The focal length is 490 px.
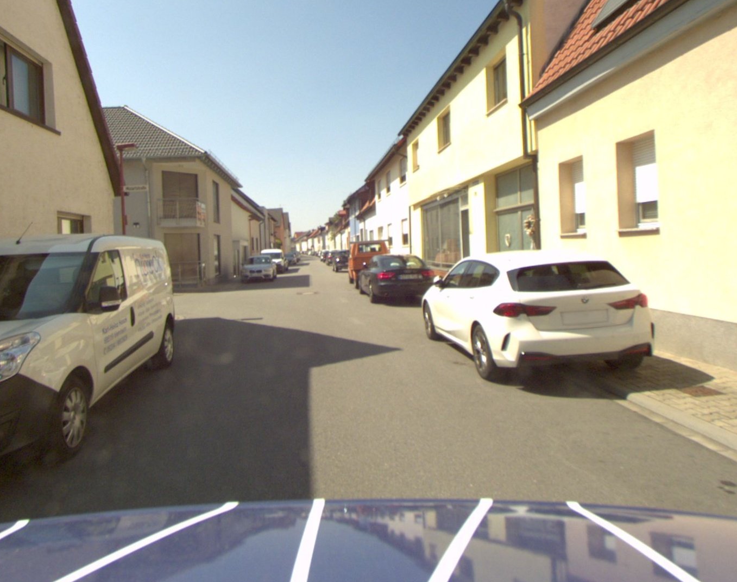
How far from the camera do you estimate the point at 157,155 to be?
20319 millimetres

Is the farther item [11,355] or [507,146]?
[507,146]

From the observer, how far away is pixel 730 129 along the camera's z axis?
5.43 m

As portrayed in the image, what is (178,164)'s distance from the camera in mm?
20935

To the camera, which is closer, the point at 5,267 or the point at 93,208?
the point at 5,267

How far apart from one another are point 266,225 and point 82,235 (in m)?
43.4

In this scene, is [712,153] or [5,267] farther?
[712,153]

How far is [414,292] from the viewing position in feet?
44.1

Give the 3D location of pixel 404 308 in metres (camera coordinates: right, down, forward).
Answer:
(0.92, 0.46, 14.25)

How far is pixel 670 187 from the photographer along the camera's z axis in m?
6.39

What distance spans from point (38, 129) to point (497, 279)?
8.62 meters

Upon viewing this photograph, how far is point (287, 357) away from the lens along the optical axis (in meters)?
7.72

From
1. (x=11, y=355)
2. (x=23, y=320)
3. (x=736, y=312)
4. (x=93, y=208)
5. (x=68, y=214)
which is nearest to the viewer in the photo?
(x=11, y=355)

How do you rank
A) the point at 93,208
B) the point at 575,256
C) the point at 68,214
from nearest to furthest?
the point at 575,256, the point at 68,214, the point at 93,208

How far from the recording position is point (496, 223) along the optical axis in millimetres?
13189

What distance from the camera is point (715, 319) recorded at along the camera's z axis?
5871 millimetres

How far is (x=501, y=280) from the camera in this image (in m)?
5.82

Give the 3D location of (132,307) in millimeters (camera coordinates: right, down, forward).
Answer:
(-2629, 178, 5243)

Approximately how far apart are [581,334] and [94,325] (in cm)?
471

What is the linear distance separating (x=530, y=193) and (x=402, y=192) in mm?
13786

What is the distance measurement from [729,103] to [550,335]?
121 inches

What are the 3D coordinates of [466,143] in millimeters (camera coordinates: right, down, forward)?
(2627, -4108, 13790)

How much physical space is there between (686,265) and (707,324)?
0.73 meters
